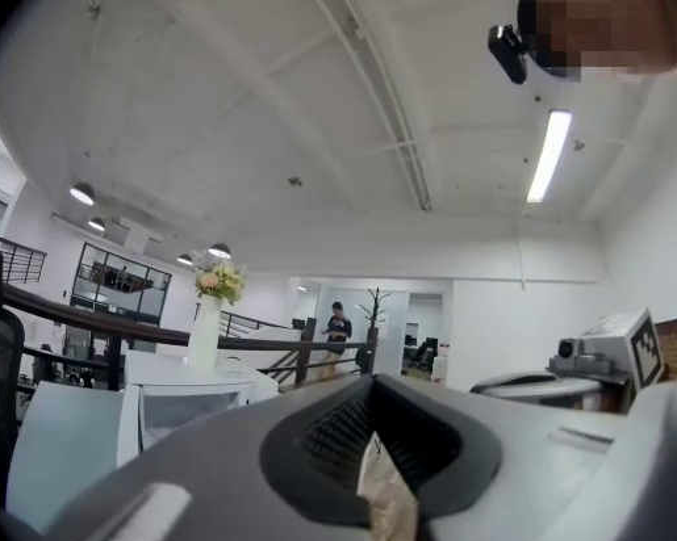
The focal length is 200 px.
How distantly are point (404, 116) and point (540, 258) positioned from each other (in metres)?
2.762

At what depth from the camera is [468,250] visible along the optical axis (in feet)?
8.714

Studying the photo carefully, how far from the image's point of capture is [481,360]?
2.210m

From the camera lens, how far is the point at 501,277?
90.80 inches

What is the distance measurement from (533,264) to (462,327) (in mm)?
1470

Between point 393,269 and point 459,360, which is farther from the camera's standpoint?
point 393,269

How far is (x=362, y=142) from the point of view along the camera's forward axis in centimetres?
242.6

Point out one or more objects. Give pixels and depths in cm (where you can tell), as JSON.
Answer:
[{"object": "vase", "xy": [203, 336], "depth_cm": 55.2}, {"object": "microwave", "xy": [188, 401]}]

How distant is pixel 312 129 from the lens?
2.379 meters

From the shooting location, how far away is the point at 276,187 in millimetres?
3649

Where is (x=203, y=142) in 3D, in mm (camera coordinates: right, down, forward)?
(-2248, -2076, 2678)

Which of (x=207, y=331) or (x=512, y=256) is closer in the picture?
(x=207, y=331)

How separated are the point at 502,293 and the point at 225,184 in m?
5.234

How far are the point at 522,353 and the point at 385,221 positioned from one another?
121.96 inches

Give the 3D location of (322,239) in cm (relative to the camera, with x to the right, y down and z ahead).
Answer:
(-32.1, -62.2, 399.0)

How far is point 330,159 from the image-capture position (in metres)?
2.798

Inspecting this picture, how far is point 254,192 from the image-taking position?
3822 millimetres

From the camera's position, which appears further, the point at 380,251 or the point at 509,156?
the point at 380,251
